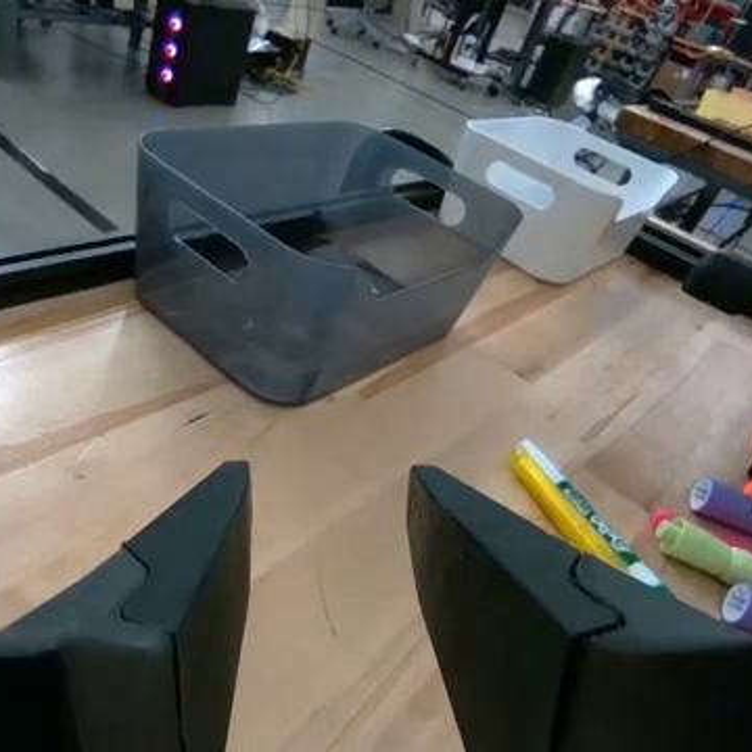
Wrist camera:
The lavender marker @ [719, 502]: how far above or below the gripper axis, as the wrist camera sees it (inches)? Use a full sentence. In the tool frame, the up-or-down offset from the tool line to the lavender marker @ [719, 502] is 4.6 inches down.
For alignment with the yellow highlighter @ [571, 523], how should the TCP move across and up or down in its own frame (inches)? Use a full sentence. Before approaching the yellow highlighter @ [571, 523], the arm must first move 4.7 inches right and 4.2 inches down.
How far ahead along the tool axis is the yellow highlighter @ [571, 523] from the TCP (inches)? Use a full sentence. The remaining forward travel before the fingers are even with the yellow highlighter @ [571, 523] is 6.6 inches.
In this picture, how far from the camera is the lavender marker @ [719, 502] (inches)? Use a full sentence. The lavender marker @ [719, 502] sits 13.2 inches from the camera.
